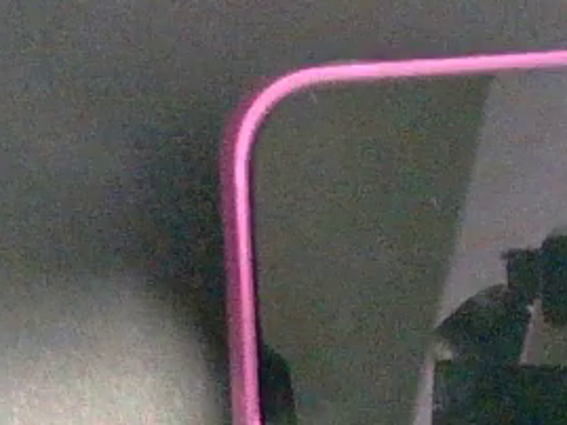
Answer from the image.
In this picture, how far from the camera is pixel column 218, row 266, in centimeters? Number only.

13.2

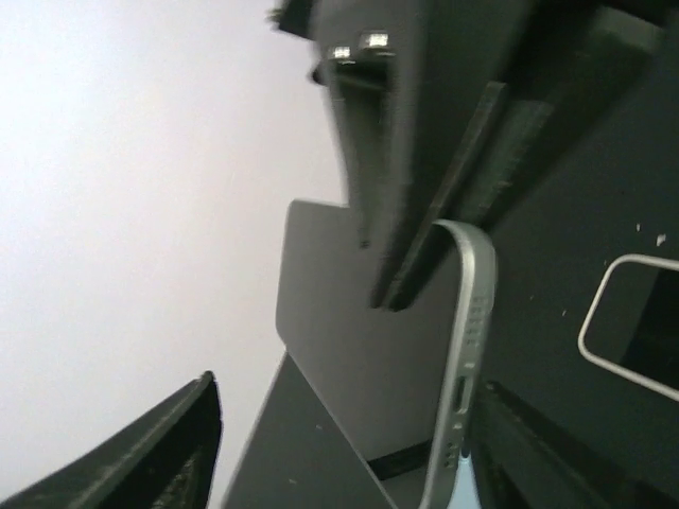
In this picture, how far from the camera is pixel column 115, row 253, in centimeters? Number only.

58.1

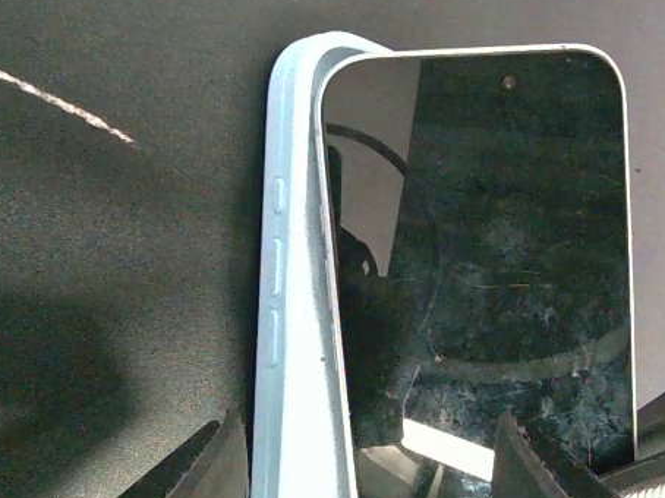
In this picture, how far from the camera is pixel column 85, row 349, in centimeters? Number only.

9.8

